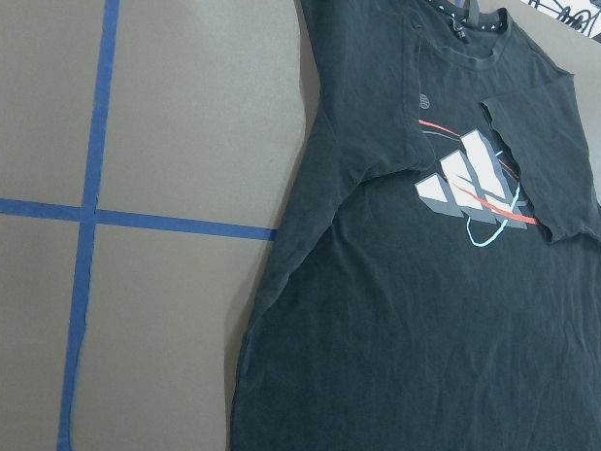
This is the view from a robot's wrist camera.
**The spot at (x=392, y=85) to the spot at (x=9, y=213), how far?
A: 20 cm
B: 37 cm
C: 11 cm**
B

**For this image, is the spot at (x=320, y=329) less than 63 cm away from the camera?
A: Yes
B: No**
A

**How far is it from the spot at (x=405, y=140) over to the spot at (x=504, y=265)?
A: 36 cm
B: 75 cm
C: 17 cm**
C

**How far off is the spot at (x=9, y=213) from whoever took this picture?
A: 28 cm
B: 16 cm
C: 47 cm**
A

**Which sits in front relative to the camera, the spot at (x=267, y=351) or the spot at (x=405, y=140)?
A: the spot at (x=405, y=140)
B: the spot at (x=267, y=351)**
B

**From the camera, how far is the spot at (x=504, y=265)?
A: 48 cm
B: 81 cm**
A

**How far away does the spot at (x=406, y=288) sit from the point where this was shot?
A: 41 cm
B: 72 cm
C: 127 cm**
A

